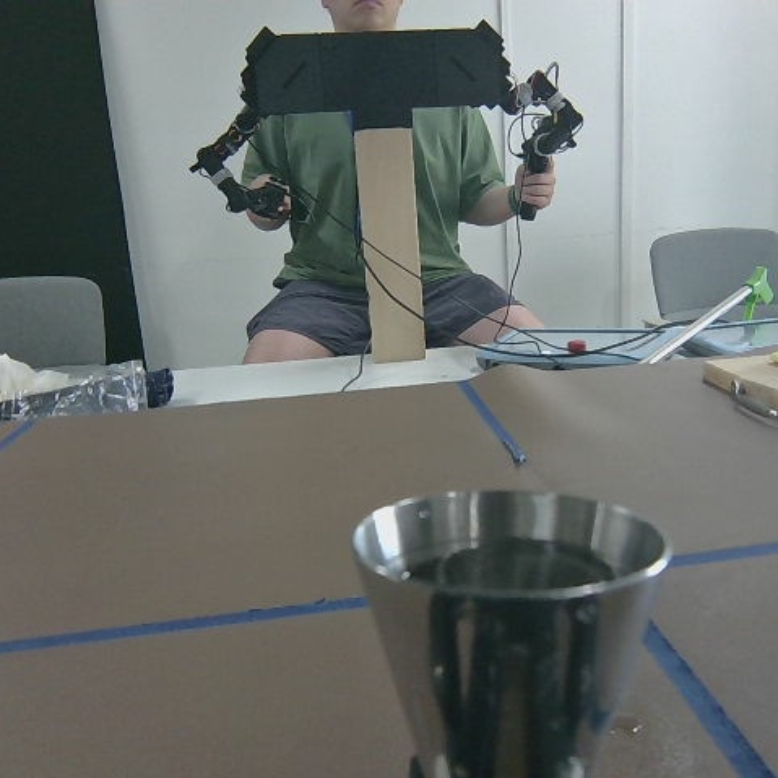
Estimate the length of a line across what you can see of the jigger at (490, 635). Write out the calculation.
Physical size ≈ 6.1 cm
Edge pixels: (379, 635), (642, 635)
Apparent size = 642 − 379 = 263 px
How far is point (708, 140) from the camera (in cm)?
267.6
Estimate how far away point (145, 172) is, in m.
2.35
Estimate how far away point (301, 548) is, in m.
0.41
